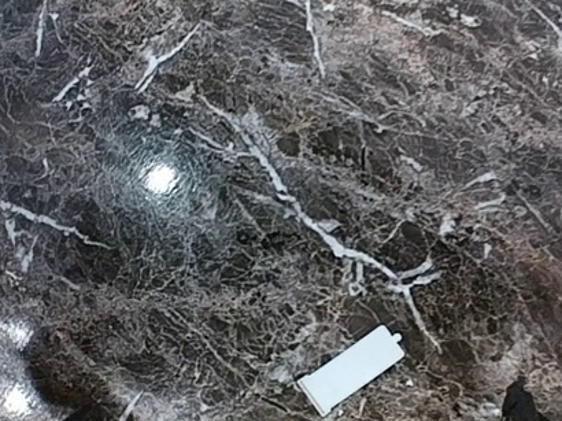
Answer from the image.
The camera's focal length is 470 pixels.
Is the separation between the battery cover near (351,369) and the camera under 20 centimetres? Return JSON.
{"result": false}

Report the depth value at point (318,133). I need it in centimeters. Return JSON.
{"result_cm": 30.7}

What's the distance to point (340,104) from the camera position (centimeters)? Return JSON.
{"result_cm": 31.1}

What is the distance between the camera and point (119,322) (centimeters)? Return JSON.
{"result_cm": 28.6}

what depth is point (368,222) at
I need it in centimeters. Return JSON.
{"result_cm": 28.9}

depth from camera for point (33,261)
I need it in centimeters. Return JSON.
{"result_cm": 30.2}

So how far away from us is point (215,306) in this picture (centimeters)? Return JSON.
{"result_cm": 28.4}

